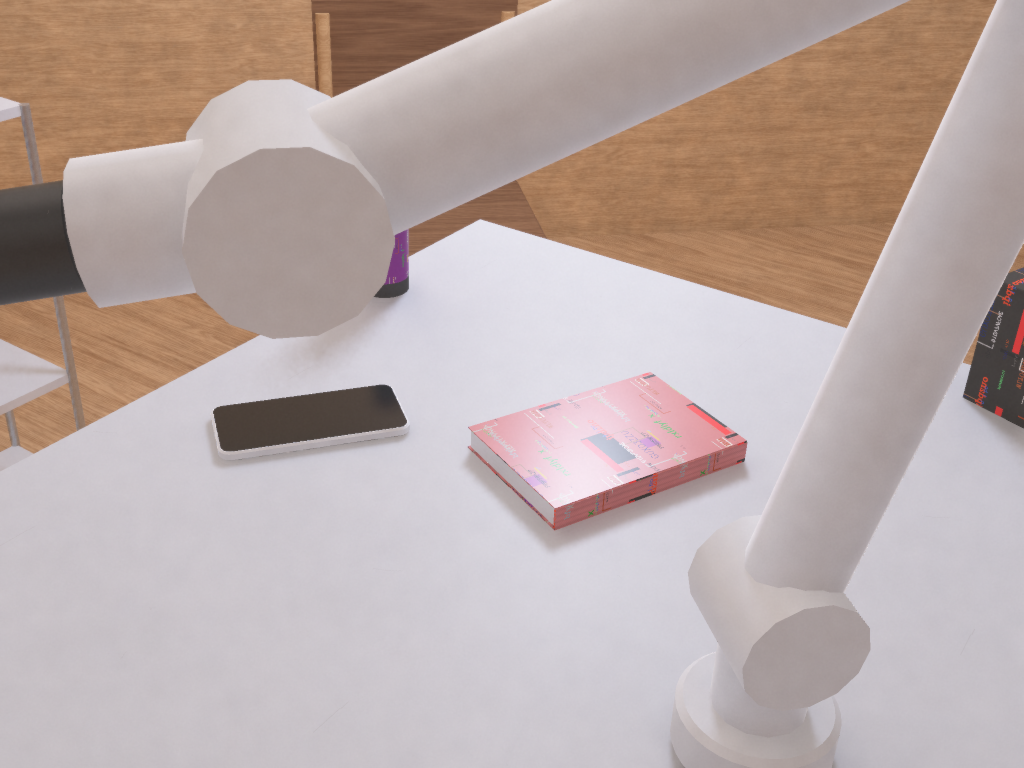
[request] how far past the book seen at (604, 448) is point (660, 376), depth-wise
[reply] Approx. 138 mm
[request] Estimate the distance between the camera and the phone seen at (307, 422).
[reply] Approx. 958 mm
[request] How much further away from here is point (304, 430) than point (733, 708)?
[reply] Approx. 297 mm
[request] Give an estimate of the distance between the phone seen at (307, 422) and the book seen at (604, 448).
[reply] Approx. 239 mm
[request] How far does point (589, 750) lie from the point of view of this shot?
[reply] Approx. 683 mm
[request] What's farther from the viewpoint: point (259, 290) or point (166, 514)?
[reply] Point (166, 514)
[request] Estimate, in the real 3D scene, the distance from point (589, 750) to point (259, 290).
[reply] Approx. 388 mm
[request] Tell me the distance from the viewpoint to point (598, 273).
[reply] Approx. 1239 mm
